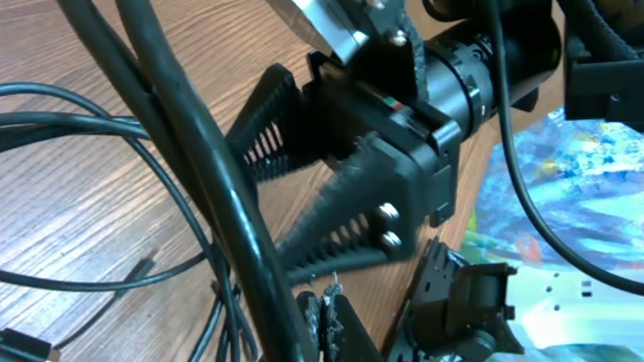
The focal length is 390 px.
Prompt: Next, the distance between the spot at (18,101) and the spot at (148,187). Answer in inches. Roughly is fine. Tell me briefly.
Response: Roughly 6 inches.

Prompt: the depth at the spot at (148,187) (inches)? Roughly is fine. Answer in a sentence.
Response: The camera is 16 inches from the spot at (148,187).

Prompt: The spot at (234,65): less than 9 inches from camera?
Response: no

Prompt: I wonder if the spot at (373,121) is further away from the camera than the spot at (123,325).
Response: no

Prompt: Next, the distance between the spot at (123,325) and the spot at (373,121). Answer in inches. Roughly is fine. Tell me briefly.
Response: Straight line: 13 inches.

Prompt: Check if the spot at (553,121) is closer to camera than the spot at (18,101).
Response: no

Prompt: Give the depth of the spot at (629,246) relative to the camera. Answer in inches. Roughly is fine. Tell me briefly.
Response: Roughly 35 inches from the viewpoint.

Prompt: Work out how far the spot at (234,65) is from the spot at (553,121). Answer in inches. Roughly is fine. Answer in a sentence.
Response: They're about 26 inches apart.

